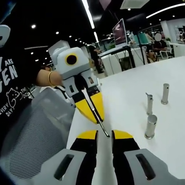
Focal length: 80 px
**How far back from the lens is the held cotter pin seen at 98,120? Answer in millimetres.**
From where the picture was taken, the held cotter pin seen at 98,120 is about 117 millimeters away.

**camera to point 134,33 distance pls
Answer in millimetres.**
The picture puts point 134,33 at a depth of 1291 millimeters.

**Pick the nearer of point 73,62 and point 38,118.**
Looking at point 73,62 and point 38,118, the camera sits closer to point 73,62.

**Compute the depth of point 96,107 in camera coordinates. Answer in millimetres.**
Seen from the camera, point 96,107 lies at a depth of 125 millimeters.

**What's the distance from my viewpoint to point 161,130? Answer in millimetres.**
Point 161,130 lies at roughly 125 millimeters from the camera.

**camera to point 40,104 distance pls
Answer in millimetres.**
In this image, the depth of point 40,104 is roughly 262 millimeters.

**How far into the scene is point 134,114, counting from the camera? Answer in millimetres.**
The depth of point 134,114 is 210 millimeters.

